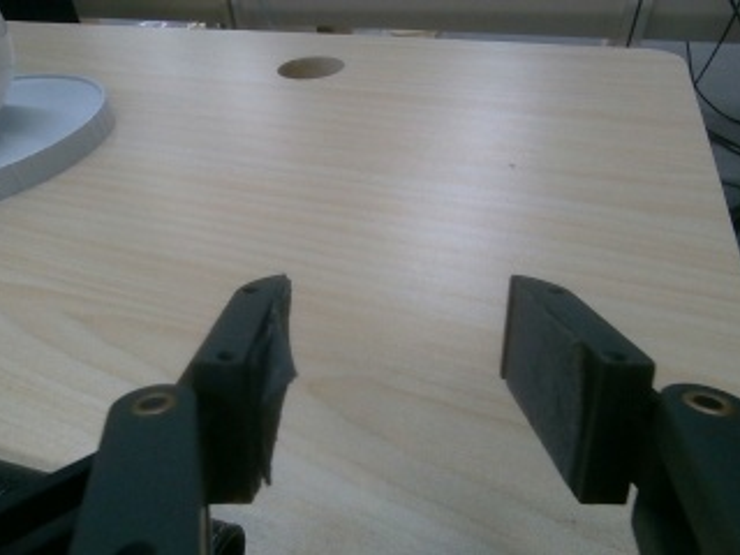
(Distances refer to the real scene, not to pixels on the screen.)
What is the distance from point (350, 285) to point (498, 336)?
53 mm

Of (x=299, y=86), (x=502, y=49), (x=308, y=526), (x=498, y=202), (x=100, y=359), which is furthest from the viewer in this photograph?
(x=502, y=49)

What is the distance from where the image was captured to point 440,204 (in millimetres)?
211

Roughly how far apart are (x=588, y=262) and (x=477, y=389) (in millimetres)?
73

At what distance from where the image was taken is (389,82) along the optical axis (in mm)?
336

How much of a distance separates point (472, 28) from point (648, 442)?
4.962 feet

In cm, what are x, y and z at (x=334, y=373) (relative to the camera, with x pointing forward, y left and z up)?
(14.7, 1.1, -2.8)

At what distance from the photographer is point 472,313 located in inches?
6.37

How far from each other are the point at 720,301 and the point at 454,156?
0.411ft

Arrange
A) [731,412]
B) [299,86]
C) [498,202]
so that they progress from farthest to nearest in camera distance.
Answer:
[299,86] → [498,202] → [731,412]

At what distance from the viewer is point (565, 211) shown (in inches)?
8.08

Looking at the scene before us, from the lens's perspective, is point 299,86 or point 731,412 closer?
point 731,412

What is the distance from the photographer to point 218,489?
0.074 metres

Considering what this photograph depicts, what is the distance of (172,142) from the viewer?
0.918 feet

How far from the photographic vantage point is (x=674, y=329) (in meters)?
0.158

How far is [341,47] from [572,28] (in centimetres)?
110.5

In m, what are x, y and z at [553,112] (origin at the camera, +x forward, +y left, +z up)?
(0.285, -0.103, 0.093)

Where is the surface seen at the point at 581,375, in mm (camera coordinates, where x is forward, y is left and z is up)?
(74, -31, -14)

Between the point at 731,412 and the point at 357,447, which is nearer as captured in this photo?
the point at 731,412

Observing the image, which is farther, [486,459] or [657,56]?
[657,56]

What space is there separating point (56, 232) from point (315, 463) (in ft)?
0.544

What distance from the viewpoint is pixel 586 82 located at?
0.325 metres

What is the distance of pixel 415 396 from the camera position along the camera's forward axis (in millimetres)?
139
